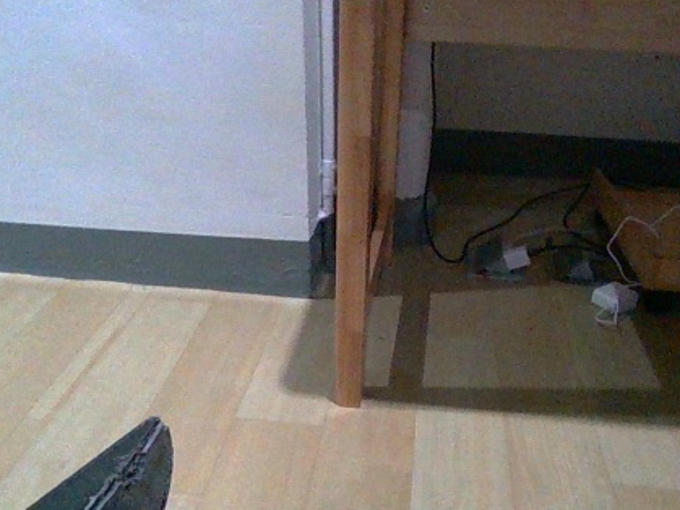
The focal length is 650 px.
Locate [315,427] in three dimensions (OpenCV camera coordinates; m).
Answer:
(-0.032, 0.226, 0.834)

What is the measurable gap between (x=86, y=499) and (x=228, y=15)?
98.5 centimetres

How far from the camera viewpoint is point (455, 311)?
1094mm

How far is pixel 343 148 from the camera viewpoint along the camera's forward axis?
70.6 cm

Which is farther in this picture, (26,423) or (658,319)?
(658,319)

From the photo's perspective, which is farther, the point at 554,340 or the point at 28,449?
the point at 554,340

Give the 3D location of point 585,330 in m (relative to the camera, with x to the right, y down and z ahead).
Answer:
(0.404, 0.124, 1.042)

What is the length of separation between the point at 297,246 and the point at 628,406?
58.1 cm

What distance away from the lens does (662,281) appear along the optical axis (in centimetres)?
108.9

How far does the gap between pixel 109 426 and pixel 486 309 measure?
2.048ft

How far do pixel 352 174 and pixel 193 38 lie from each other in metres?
0.432

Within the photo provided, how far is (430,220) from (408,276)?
251 millimetres

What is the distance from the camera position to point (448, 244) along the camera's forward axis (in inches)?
52.06

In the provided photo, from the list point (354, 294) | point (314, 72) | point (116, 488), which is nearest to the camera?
point (116, 488)

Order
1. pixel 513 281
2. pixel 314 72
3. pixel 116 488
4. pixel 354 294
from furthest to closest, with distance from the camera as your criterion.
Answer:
pixel 513 281 → pixel 314 72 → pixel 354 294 → pixel 116 488

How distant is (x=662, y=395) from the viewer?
0.892 m

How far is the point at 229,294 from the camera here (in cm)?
114.5

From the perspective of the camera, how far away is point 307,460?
2.567 feet

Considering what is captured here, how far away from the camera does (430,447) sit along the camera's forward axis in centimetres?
80.0

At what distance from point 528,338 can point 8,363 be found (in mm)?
795

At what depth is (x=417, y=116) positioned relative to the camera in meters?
1.281

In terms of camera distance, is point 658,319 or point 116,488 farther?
point 658,319

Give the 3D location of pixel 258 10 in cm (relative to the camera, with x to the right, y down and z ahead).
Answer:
(-11.6, -35.1, 97.2)
